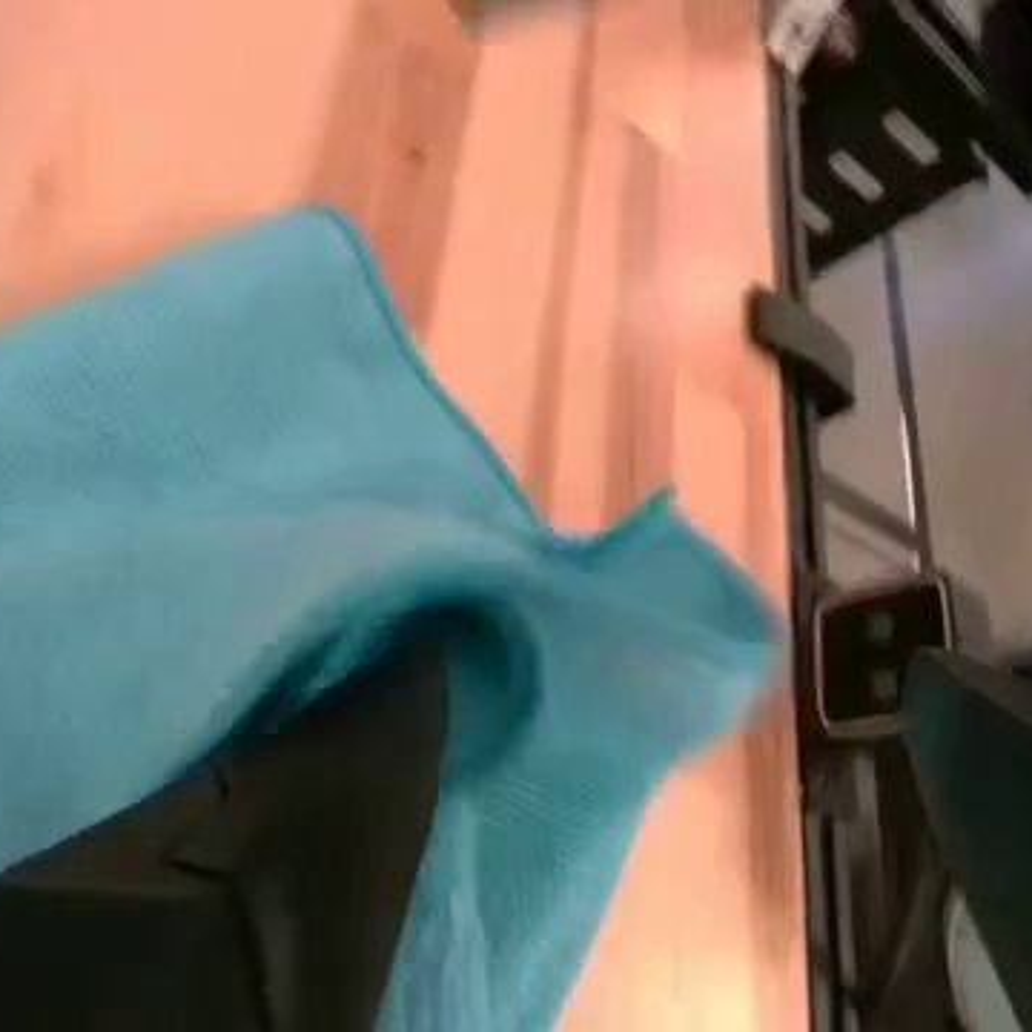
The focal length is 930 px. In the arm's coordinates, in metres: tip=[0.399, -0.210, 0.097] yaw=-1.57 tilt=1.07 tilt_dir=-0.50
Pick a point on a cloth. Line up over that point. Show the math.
Cloth: pixel (55, 557)
Where the gripper would land: (301, 834)
Error right in the image ≈ -0.057 m
Error up in the image ≈ 0.035 m
Image right, in the arm's axes = (cos(yaw), sin(yaw)) = (cos(-1.57), sin(-1.57)) = (0.001, -1.000)
Image up, in the arm's axes = (-sin(yaw), cos(yaw)) = (1.000, 0.001)
Move = error right × image right + error up × image up = -0.057 × (0.001, -1.000) + 0.035 × (1.000, 0.001) = (0.035, 0.057) m
Target = tip + move = (0.399, -0.210) + (0.035, 0.057) = (0.434, -0.153) m
Length of the move = √(0.035² + 0.057²) = 0.067 m
Lined up before moving (within 0.02 m)? 0.067 ≥ 0.02, so no
